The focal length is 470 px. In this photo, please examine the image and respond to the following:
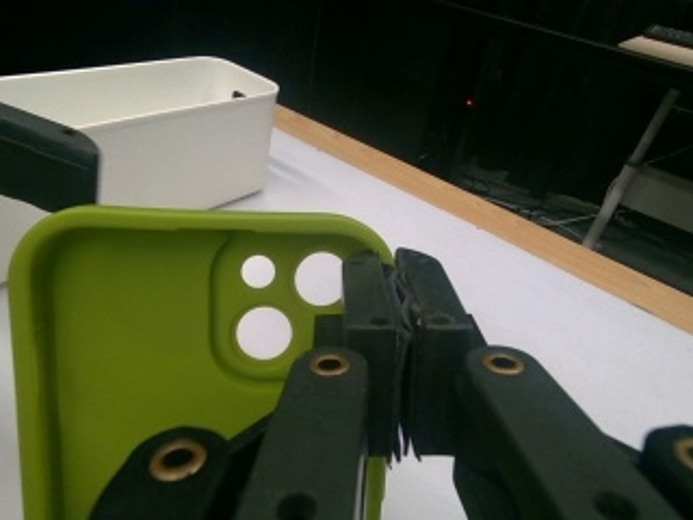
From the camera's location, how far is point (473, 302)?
352 mm

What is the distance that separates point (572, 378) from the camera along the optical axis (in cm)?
30.3

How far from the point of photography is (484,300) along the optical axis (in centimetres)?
35.6

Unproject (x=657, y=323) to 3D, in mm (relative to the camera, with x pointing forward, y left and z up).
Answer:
(363, -241, -50)

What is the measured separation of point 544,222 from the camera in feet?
6.21

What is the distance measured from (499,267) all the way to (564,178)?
177.3 cm

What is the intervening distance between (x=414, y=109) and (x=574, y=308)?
132.1 cm

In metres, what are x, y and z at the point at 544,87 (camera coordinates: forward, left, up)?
(1.797, -0.760, 0.660)

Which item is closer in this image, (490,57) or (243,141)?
(243,141)

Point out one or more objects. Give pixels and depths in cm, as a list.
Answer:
- white bin (157, 120): 30.7 cm
- case (124, 326): 8.5 cm

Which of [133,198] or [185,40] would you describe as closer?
[133,198]

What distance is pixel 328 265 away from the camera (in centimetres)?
36.1

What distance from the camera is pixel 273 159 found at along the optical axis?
0.49m

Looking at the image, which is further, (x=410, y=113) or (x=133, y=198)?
(x=410, y=113)

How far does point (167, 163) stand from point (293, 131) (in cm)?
29.7

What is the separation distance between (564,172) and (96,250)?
6.925ft

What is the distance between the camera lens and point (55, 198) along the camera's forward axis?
129 millimetres

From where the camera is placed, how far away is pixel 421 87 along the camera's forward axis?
1.52 meters
